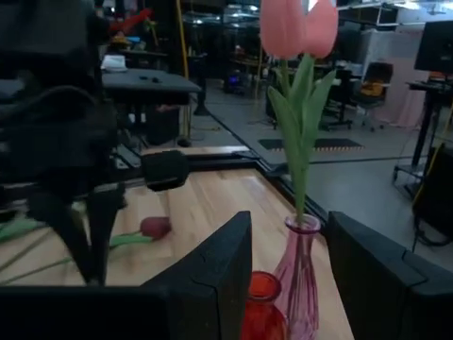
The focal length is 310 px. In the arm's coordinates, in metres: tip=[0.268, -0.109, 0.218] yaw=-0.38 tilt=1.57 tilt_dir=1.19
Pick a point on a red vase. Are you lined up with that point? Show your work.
Red vase: pixel (263, 326)
Spot straight below the gripper: below the picture
Error right in the picture ≈ 0.002 m
Error up in the picture ≈ 0.092 m
Picture right, in the arm's axes = (cos(yaw), sin(yaw)) = (cos(-0.38), sin(-0.38)) = (0.929, -0.371)
Picture up, in the arm's axes = (-sin(yaw), cos(yaw)) = (0.371, 0.929)
Move = error right × picture right + error up × picture up = 0.002 × (0.929, -0.371) + 0.092 × (0.371, 0.929) = (0.036, 0.085) m
Target = tip + move = (0.268, -0.109) + (0.036, 0.085) = (0.304, -0.024) m
Distance to move = √(0.036² + 0.085²) = 0.092 m
Lined up (within 0.02 m)? 0.092 ≥ 0.02, so no
